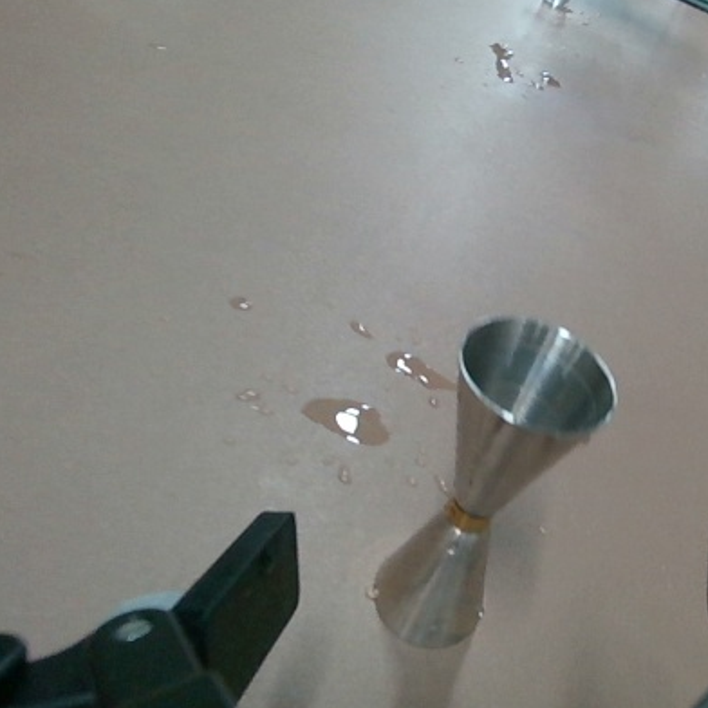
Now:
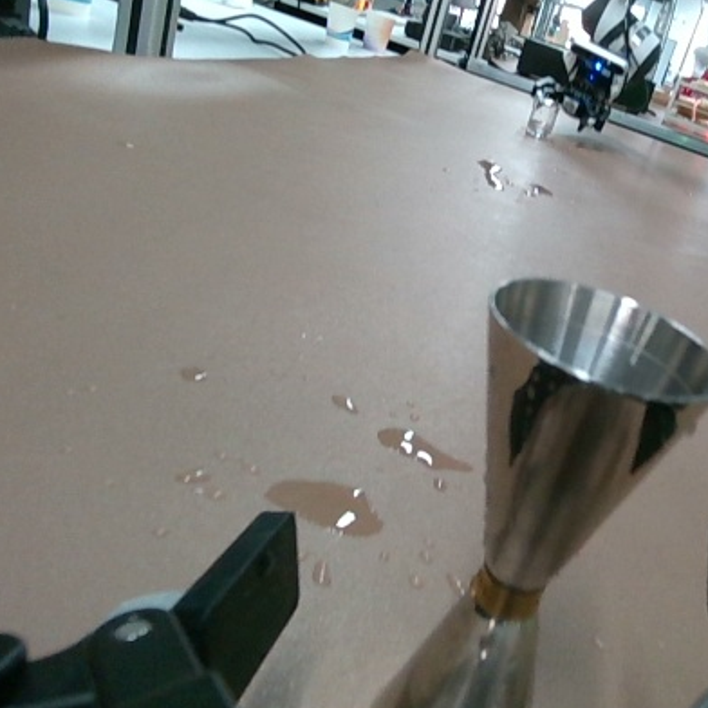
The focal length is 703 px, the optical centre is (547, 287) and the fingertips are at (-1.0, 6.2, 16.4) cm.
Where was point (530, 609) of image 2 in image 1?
[483, 526]
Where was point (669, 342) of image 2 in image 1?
[589, 367]
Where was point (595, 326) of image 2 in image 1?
[538, 346]
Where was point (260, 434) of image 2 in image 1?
[294, 358]
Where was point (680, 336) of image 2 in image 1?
[596, 366]
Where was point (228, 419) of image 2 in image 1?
[268, 346]
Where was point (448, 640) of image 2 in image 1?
[429, 540]
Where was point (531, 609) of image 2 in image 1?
[485, 526]
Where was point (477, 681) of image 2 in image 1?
[446, 568]
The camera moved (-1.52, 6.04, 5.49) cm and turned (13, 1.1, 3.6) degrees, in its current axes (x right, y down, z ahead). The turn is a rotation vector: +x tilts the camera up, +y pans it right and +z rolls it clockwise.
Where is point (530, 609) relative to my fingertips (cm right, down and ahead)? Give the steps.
In image 1: (483, 526)
Lens distortion: small
With the camera's turn undone = (483, 526) rotated by (-13, -1.1, -3.6) degrees = (484, 728)
Shift in y = 728 - 609 = 119 px
Pixels from centre = 728 - 287 = 441 px
Depth = (focal length * move down - pixels from centre * move ahead) / shift = (703 * 6.04 - 441 * 5.49) / 119 = (4246.12 - 2421.09) / 119 = 1825.03 / 119 = 15.3 cm
Right of the camera = (x - centre x) * depth / focal length = (530 - 547) * 15.3 / 703 = -0.4 cm
Down from the camera = (y - centre y) * depth / focal length = (609 - 287) * 15.3 / 703 = 7.0 cm
Offset = (right, down, depth) - fingertips = (-0.4, 7.0, 15.3) - (-1.0, 6.2, 16.4) = (0.6, 0.8, -1.1) cm
Between the fingers? yes
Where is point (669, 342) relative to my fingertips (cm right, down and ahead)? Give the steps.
In image 1: (589, 367)
Lens distortion: small
With the camera's turn undone = (589, 367) rotated by (-13, -1.1, -3.6) degrees = (588, 533)
Shift in y = 533 - 342 = 191 px
Pixels from centre = 533 - 287 = 246 px
Depth = (focal length * move down - pixels from centre * move ahead) / shift = (703 * 6.04 - 246 * 5.49) / 191 = (4246.12 - 1350.54) / 191 = 2895.58 / 191 = 15.2 cm
Right of the camera = (x - centre x) * depth / focal length = (669 - 547) * 15.2 / 703 = 2.6 cm
Down from the camera = (y - centre y) * depth / focal length = (342 - 287) * 15.2 / 703 = 1.2 cm
Offset = (right, down, depth) - fingertips = (2.6, 1.2, 15.2) - (-1.0, 6.2, 16.4) = (3.6, -5.0, -1.2) cm
Between the fingers? no
